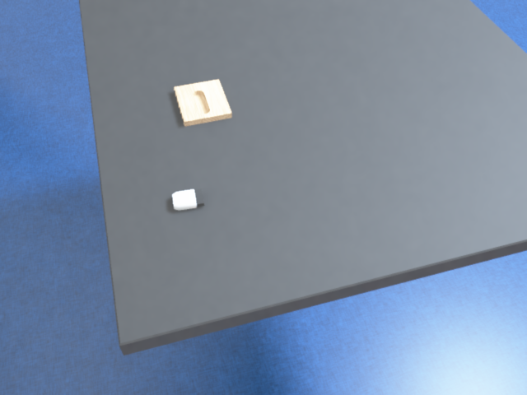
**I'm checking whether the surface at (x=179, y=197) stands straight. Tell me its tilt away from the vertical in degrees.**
88°

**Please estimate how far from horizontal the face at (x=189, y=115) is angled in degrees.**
1°

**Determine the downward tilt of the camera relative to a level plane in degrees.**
49°

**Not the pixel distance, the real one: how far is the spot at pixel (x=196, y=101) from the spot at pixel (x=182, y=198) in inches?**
9 inches

